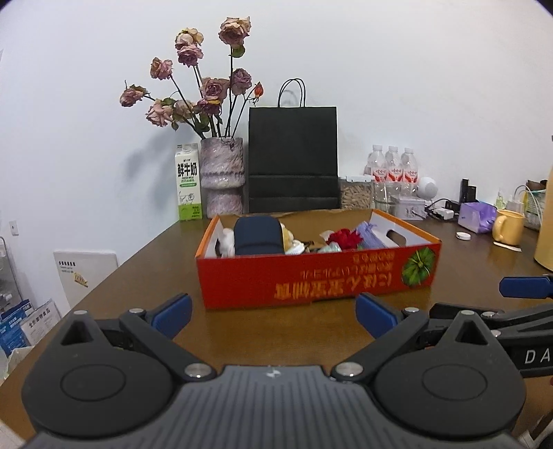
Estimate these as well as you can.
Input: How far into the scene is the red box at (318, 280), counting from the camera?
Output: The red box at (318, 280) lies at roughly 12 inches from the camera.
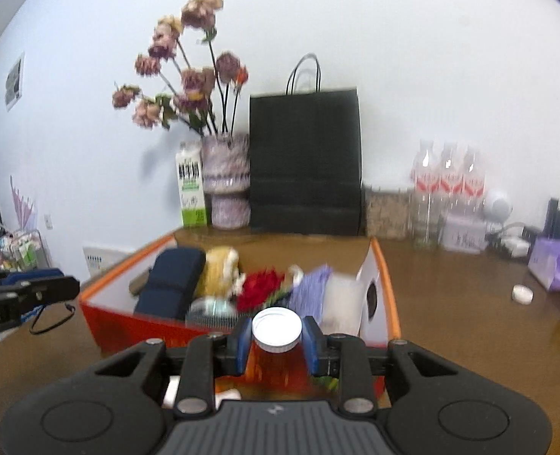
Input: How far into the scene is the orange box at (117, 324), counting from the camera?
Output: The orange box at (117, 324) lies at roughly 9 inches from the camera.
